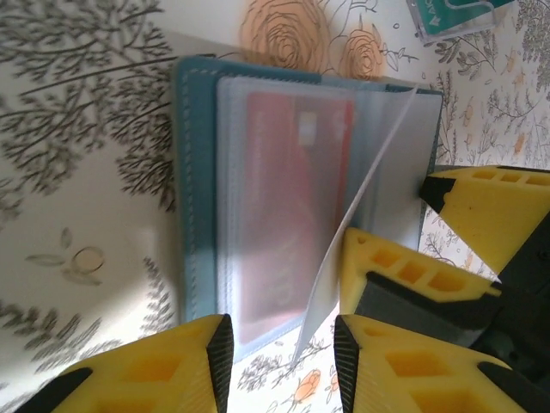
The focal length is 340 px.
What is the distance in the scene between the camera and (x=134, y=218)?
0.312ft

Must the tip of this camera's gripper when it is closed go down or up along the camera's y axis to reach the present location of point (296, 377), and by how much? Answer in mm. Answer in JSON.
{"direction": "down", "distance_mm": 51}

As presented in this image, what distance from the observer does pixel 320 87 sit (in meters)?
0.118

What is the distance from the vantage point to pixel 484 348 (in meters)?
0.095

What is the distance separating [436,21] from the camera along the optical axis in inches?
6.05

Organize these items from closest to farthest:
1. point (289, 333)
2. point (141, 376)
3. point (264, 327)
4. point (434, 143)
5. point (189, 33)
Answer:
1. point (141, 376)
2. point (189, 33)
3. point (264, 327)
4. point (289, 333)
5. point (434, 143)

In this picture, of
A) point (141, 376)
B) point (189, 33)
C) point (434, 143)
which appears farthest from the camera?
point (434, 143)

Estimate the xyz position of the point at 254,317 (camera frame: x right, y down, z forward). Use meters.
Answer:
(-0.008, 0.040, 0.120)

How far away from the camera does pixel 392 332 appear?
0.076 meters

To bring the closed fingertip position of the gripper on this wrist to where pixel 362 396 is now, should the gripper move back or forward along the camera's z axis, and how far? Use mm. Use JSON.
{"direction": "back", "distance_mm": 27}

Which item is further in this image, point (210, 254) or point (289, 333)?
point (289, 333)

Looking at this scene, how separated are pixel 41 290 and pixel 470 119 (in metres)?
0.248

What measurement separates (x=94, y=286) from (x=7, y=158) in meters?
0.039

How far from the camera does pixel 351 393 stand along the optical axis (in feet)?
0.248

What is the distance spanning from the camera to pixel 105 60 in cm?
8.1

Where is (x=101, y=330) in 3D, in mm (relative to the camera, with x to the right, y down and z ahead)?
(-52, 36, 97)

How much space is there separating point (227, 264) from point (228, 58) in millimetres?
64

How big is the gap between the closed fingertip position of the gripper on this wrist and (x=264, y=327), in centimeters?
3.4

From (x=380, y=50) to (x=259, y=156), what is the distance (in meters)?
0.085

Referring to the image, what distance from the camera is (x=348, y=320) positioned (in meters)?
0.083

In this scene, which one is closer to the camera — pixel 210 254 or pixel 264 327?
pixel 210 254

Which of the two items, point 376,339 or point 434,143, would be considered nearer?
point 376,339

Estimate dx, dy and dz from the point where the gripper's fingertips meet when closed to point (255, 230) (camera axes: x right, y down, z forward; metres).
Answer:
(-0.009, -0.027, 0.016)

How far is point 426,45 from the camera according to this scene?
16.8 centimetres

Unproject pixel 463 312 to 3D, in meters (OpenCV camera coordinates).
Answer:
(0.053, 0.030, 0.095)

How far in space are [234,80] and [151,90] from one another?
2.2cm

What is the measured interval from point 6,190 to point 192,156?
0.043m
